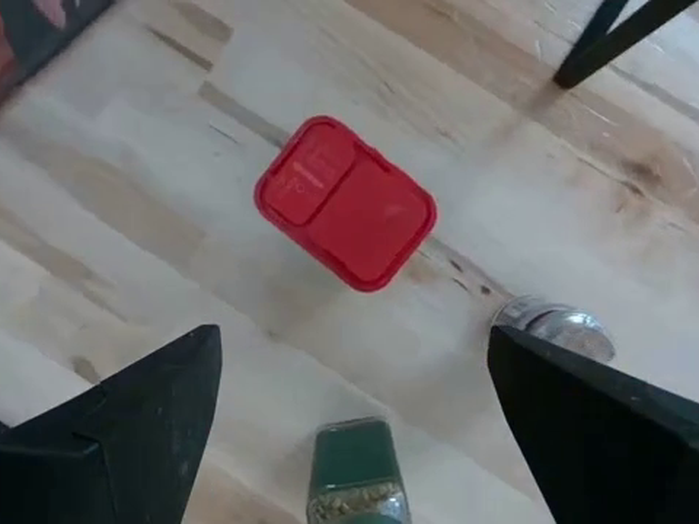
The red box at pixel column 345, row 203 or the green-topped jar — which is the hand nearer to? Should be the red box.
